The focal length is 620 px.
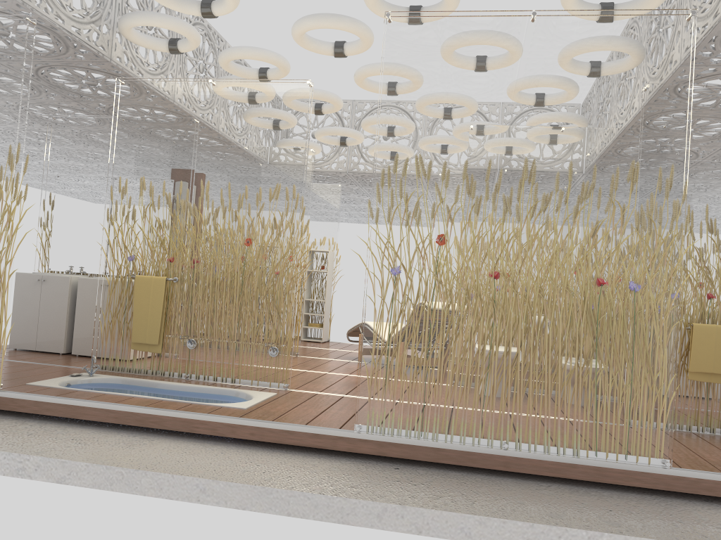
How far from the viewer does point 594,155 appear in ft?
11.9

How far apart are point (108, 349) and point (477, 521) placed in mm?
3751

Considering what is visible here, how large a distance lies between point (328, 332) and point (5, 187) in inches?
253

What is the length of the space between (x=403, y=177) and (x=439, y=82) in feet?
2.02

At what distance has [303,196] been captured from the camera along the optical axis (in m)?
5.29

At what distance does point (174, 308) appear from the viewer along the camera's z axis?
5.37 metres

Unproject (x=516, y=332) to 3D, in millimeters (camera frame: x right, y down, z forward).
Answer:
(910, 368, 3643)

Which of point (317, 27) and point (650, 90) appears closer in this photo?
point (650, 90)

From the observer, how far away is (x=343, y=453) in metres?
3.93

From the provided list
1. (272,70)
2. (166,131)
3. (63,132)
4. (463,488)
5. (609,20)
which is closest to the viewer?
(463,488)

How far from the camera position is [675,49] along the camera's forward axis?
3.56 m

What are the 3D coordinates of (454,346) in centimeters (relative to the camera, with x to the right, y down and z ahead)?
(56, 46, 370)

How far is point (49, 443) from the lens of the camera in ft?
12.1

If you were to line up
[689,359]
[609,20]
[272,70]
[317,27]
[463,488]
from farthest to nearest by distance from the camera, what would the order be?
[272,70] → [317,27] → [689,359] → [609,20] → [463,488]

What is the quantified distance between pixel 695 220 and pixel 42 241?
257 inches

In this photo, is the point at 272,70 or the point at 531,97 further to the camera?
the point at 272,70

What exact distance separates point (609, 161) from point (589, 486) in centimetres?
188

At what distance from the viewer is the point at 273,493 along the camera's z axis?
10.4ft

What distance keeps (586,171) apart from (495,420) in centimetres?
154

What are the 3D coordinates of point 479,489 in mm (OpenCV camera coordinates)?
(647, 1195, 3403)

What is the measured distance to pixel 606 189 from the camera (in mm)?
3592

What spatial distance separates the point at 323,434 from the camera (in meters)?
3.84

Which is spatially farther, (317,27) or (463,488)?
(317,27)
